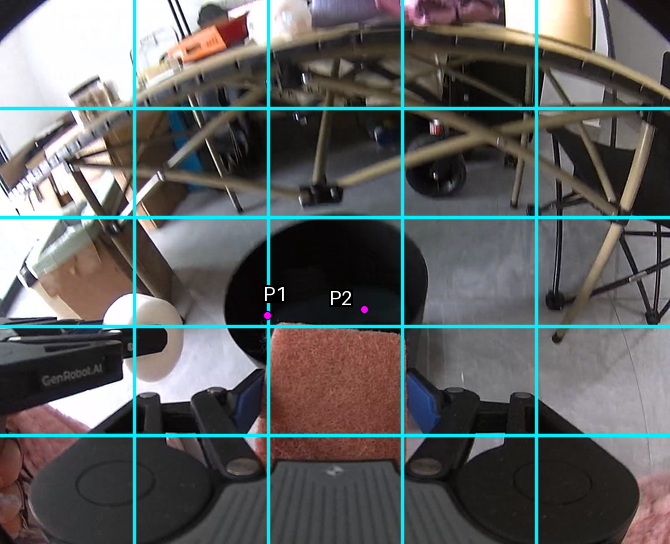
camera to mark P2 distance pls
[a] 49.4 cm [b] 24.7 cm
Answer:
a
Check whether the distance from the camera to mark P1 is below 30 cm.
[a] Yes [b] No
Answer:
b
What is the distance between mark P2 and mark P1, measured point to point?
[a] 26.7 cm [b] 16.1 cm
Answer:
b
